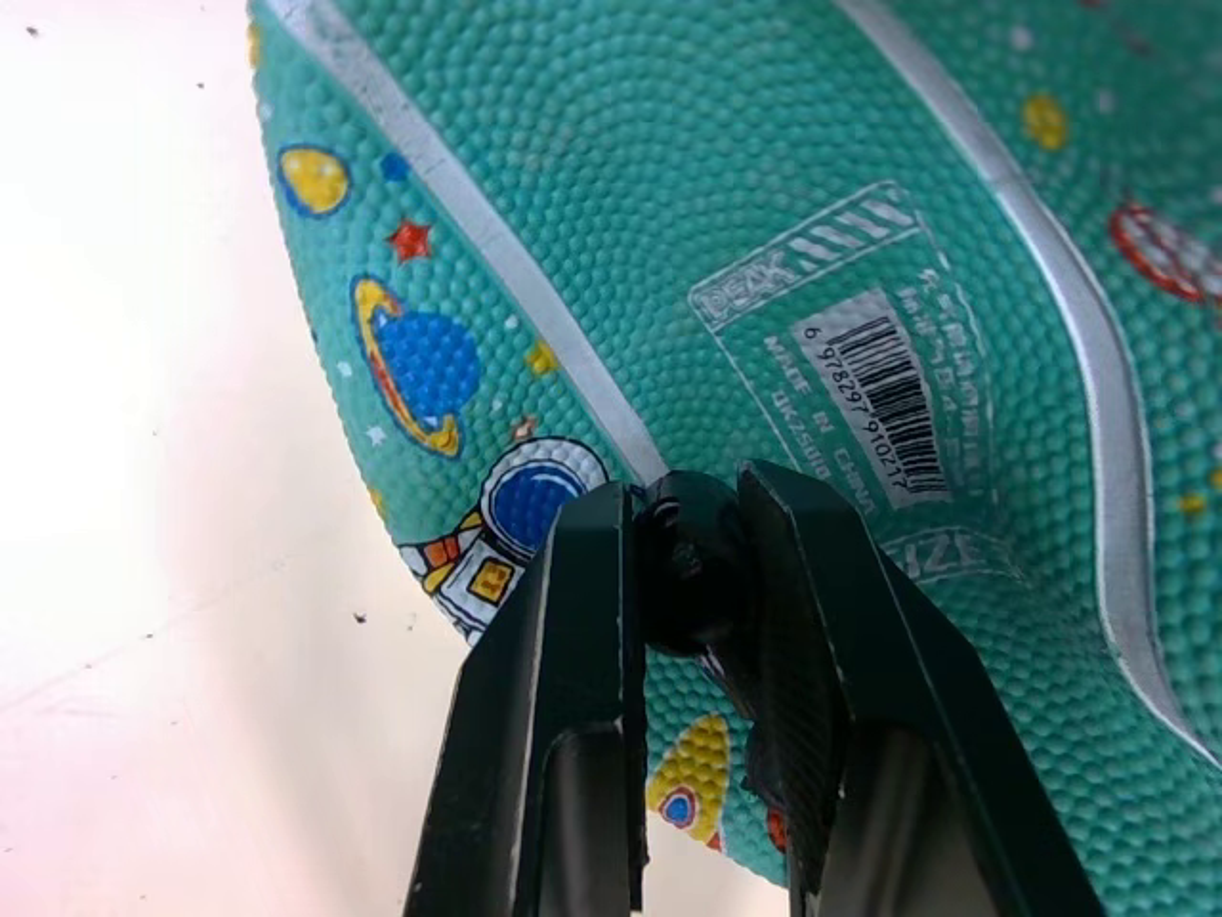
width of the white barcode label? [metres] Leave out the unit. 0.01
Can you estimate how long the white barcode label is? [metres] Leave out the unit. 0.03
